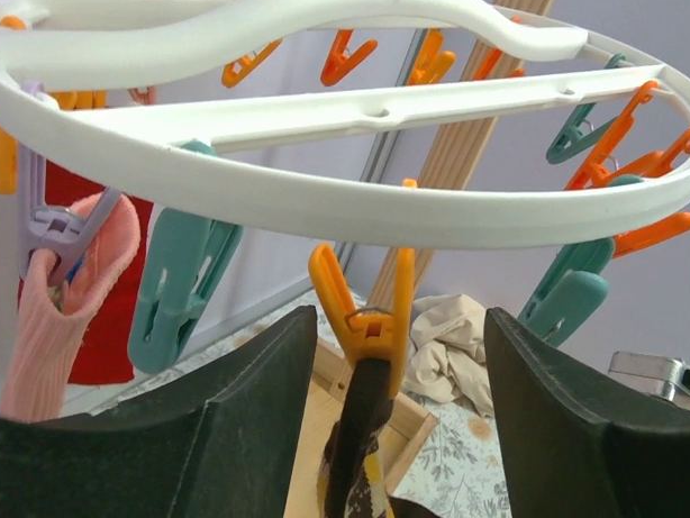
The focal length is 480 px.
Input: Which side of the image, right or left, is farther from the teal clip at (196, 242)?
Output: Right
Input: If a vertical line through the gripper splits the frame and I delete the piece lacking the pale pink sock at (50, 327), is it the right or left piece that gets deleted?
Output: Right
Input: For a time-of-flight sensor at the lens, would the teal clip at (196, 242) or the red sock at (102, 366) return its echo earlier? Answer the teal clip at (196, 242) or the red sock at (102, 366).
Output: The teal clip
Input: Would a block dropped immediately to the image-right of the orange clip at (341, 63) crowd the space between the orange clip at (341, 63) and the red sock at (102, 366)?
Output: No
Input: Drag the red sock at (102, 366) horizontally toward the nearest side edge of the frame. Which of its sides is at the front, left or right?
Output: Left
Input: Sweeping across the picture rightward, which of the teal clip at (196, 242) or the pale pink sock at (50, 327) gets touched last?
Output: The teal clip
